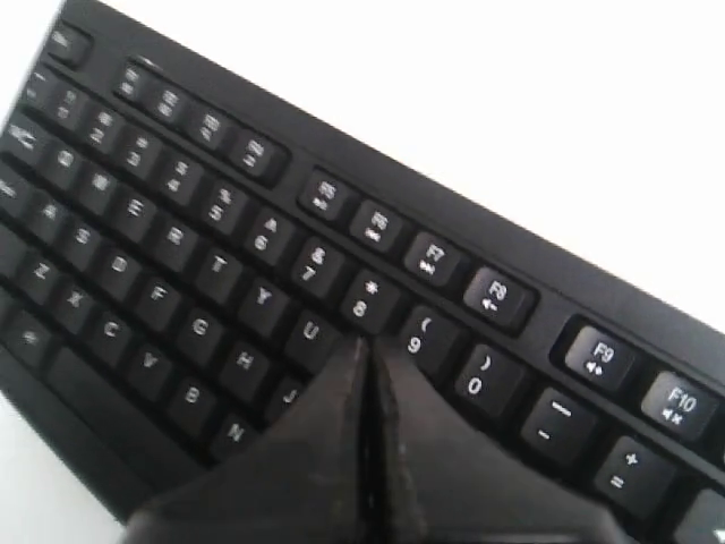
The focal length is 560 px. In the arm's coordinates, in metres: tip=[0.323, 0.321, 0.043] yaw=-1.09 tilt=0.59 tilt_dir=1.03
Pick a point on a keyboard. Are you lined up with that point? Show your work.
Keyboard: at (197, 235)
Spot straight below the gripper: (407, 390)
Gap right in the image: about -0.070 m
Gap up in the image: about 0.045 m
Image right, in the arm's axes = (cos(yaw), sin(yaw)) = (cos(-1.09), sin(-1.09)) = (0.462, -0.887)
Image up, in the arm's axes = (-sin(yaw), cos(yaw)) = (0.887, 0.462)
Move = gap right * image right + gap up * image up = -0.070 * (0.462, -0.887) + 0.045 * (0.887, 0.462) = (0.008, 0.083) m
Goal = tip + move = (0.323, 0.321) + (0.008, 0.083) = (0.331, 0.404) m
Distance to move = sqrt(0.008^2 + 0.083^2) = 0.083 m
Lined up (within 0.02 m)? 0.083 >= 0.02, so no
